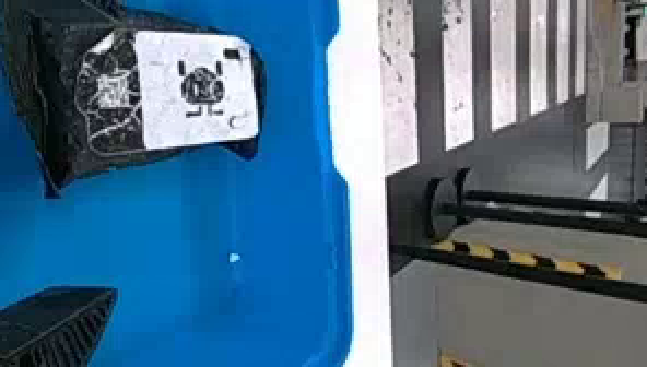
I want to know how far the packet at (197, 90) is from the camera. Report lengths in metres. Number only.
0.23

does the spot at pixel (567, 53) sit closer to the lens than the spot at pixel (536, 346) does
Answer yes or no.
no

What distance is the spot at pixel (562, 14) from the camera at (metres)? Number only.
4.50

So how far away from us is the spot at pixel (600, 261) in this picture (metres)? Number only.
2.19

What is the direct line distance between the packet at (197, 90) and the spot at pixel (510, 29) (metres)? Number only.
3.47

